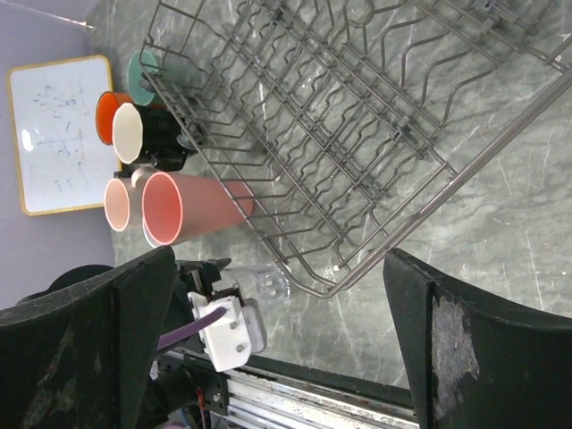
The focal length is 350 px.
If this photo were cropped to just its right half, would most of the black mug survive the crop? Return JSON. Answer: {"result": "no"}
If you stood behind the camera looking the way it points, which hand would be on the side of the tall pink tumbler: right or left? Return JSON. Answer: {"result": "left"}
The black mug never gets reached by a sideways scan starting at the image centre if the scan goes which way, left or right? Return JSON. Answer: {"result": "right"}
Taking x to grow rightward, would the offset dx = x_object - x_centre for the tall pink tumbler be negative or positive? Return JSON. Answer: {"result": "negative"}
